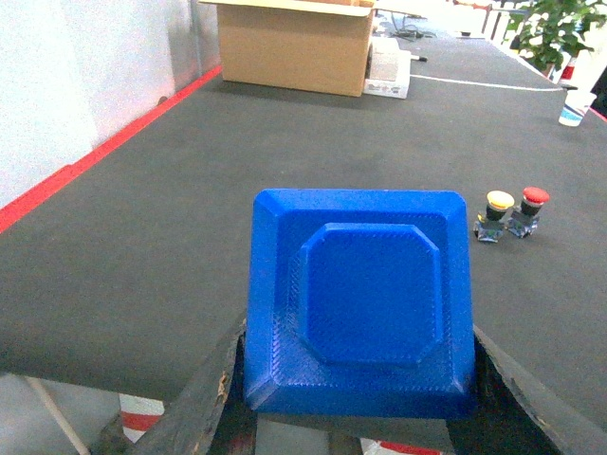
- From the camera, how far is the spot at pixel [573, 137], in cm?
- About 106.9 cm from the camera.
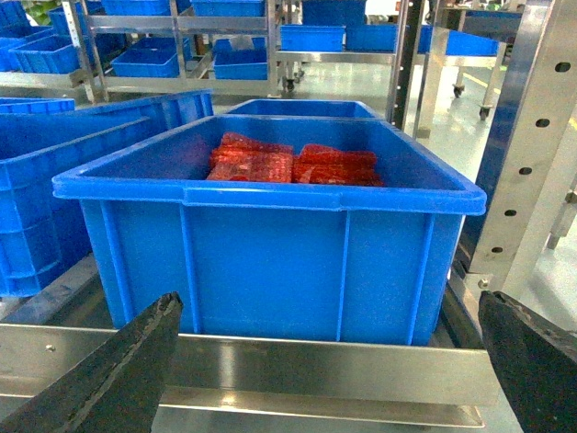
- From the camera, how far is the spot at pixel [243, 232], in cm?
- About 31.0 cm from the camera.
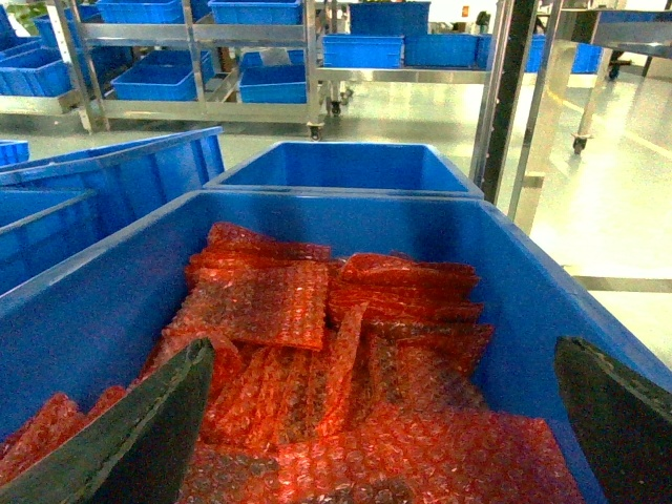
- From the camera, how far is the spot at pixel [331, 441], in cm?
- About 24.3 cm from the camera.
